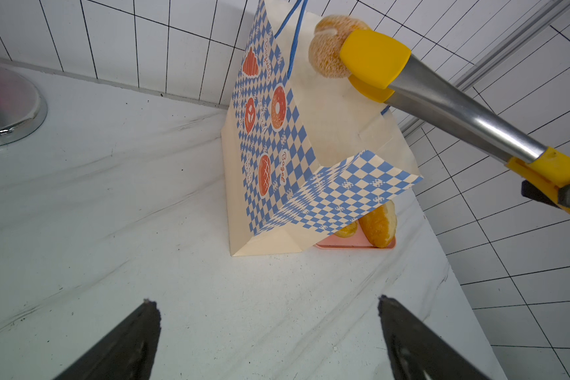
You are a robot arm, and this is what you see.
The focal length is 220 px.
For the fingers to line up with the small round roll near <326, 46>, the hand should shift 65 mm right.
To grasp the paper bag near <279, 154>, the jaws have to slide right.
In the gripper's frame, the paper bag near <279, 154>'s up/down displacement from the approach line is 4 mm up.
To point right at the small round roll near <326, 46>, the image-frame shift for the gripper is up.
